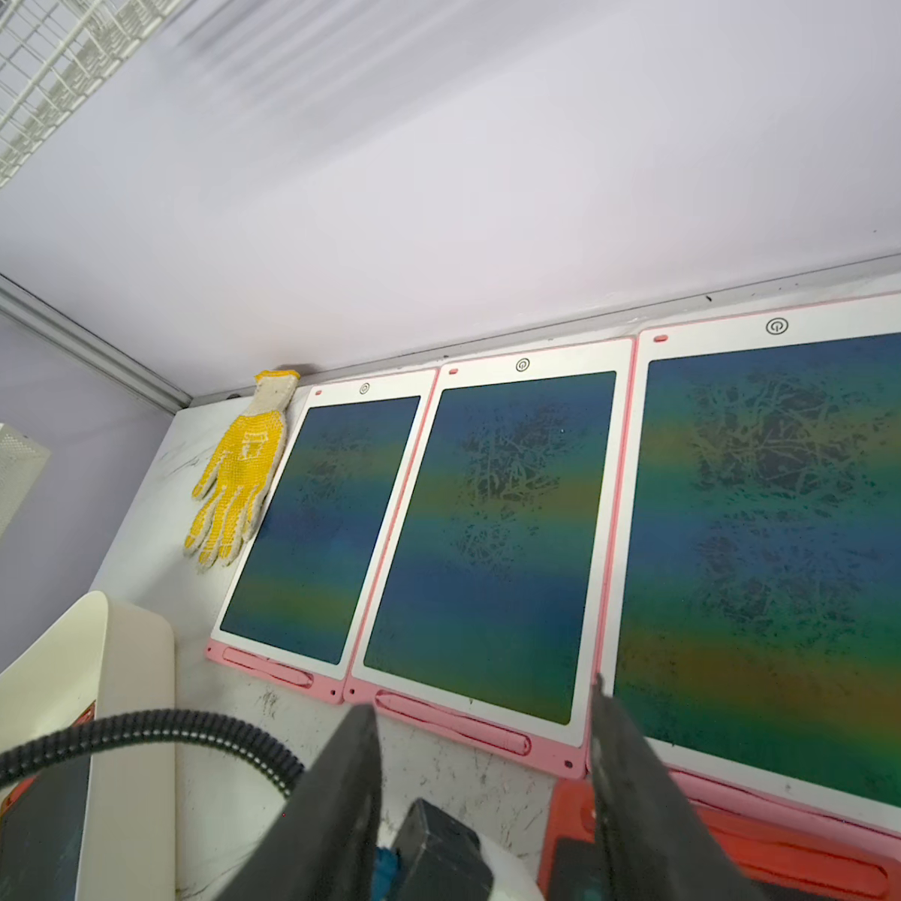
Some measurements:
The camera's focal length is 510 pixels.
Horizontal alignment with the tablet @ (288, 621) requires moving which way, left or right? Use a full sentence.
The tablet @ (288, 621) is positioned to the gripper's left.
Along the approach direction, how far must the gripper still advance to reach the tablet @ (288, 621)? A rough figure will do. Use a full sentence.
The remaining forward travel before the fingers are even with the tablet @ (288, 621) is 272 mm.
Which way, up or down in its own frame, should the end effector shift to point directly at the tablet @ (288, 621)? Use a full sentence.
For pointing at the tablet @ (288, 621), the required vertical shift in gripper coordinates is down.
